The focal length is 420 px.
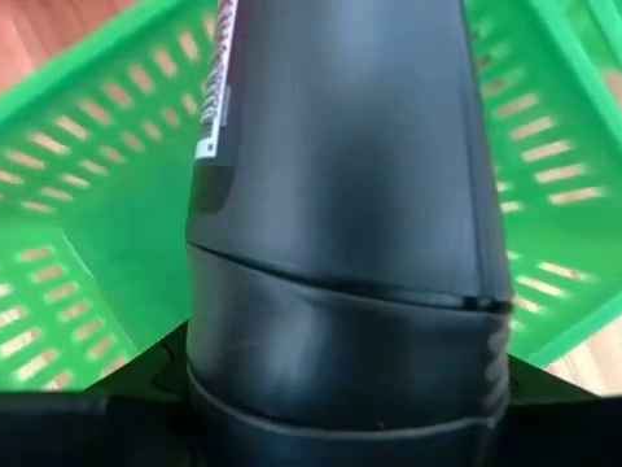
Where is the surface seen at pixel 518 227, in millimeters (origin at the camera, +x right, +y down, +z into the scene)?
(65, -2, 139)

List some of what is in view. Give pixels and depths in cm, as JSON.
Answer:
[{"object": "dark grey tube", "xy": [341, 143], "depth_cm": 5.3}]

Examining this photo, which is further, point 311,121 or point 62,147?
point 62,147

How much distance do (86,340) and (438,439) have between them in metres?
0.099

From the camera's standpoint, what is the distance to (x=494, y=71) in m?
0.122

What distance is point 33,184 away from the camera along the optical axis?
10.5 centimetres

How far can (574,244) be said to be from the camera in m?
0.123

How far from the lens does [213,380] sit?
0.062 m

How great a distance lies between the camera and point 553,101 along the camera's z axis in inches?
4.43

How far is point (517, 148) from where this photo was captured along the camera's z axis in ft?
0.430

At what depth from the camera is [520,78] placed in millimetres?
117

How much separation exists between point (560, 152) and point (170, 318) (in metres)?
0.126

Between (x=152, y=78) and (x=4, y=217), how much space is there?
0.180 feet

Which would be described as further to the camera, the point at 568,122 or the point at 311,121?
the point at 568,122

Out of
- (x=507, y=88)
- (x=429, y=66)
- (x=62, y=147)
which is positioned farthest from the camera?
(x=507, y=88)

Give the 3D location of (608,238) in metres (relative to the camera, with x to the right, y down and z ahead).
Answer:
(0.077, 0.001, 0.117)

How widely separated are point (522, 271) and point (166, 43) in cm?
11.2

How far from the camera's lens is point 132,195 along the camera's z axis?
0.135 m
